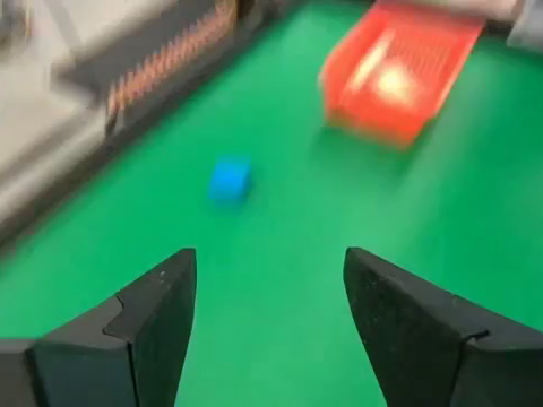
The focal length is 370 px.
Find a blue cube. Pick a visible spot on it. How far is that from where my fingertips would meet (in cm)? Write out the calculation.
Where the fingertips would meet: pixel (270, 270), depth ≈ 11.0 cm
Blue cube: pixel (230, 179), depth ≈ 32.1 cm
Forward = object depth - fingertip depth = 32.1 - 11.0 = 21.1 cm
Right of the fingertips ≈ -1.5 cm
Down from the fingertips ≈ -4.3 cm
Distance = sqrt(forward^2 + right^2 + down^2) = sqrt(21.1^2 + (-1.5)^2 + (-4.3)^2) = 21.6 cm
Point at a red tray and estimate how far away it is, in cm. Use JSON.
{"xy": [394, 68], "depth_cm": 37.4}
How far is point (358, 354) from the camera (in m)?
0.243
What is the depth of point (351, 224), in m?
0.303
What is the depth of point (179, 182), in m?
0.338
